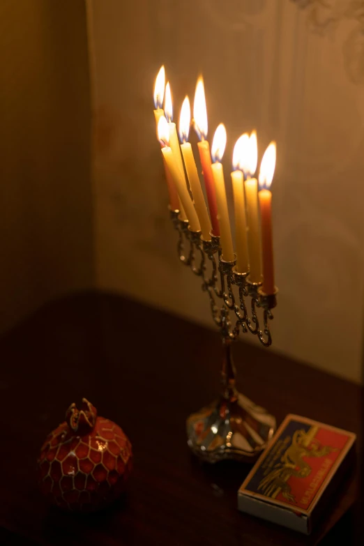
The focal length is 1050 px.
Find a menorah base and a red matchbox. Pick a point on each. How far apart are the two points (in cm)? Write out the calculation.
Menorah base: pixel (230, 430), depth ≈ 59.3 cm
Red matchbox: pixel (296, 473), depth ≈ 56.8 cm
Difference in the image plane ≈ 4.0 cm
Depth difference = 59.3 − 56.8 = 2.5 cm
Straight-line distance = √(difference in the image plane² + depth difference²) = √(4.0² + 2.5²) = 4.7 cm
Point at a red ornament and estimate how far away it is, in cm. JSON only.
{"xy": [84, 461], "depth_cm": 54.6}
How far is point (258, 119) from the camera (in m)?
0.68
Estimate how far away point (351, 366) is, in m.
0.74
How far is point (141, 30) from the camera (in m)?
0.70
